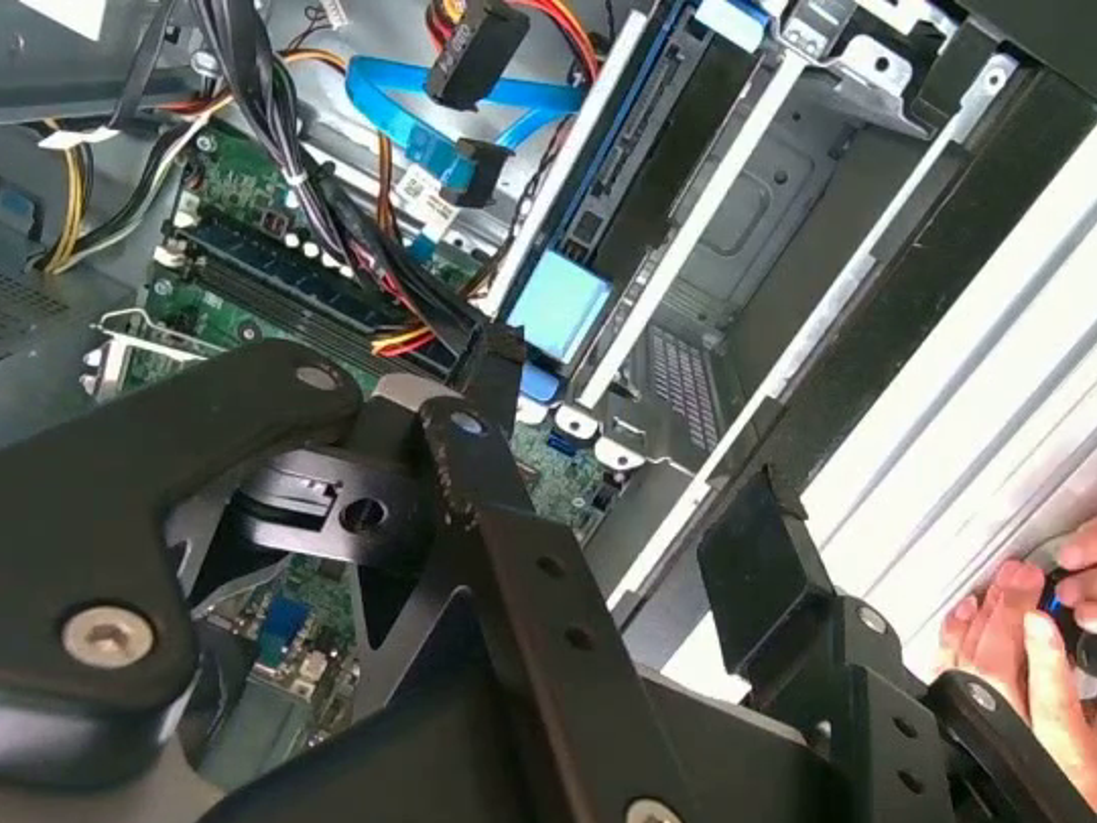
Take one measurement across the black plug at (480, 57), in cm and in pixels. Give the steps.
True size ≈ 1.4 cm
Edge pixels: (449, 41), (504, 69)
Size in the image = √((504 − 449)² + (69 − 41)²) = 62 px
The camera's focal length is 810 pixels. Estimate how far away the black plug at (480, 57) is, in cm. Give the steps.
Distance = focal length × true size / size in the image = 810 × 1.4 / 62 = 18.3 cm
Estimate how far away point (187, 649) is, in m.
0.063
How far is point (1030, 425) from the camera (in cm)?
40.2
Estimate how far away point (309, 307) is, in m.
0.367
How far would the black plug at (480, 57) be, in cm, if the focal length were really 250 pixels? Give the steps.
Distance = focal length × true size / size in the image = 250 × 1.4 / 62 = 5.6 cm
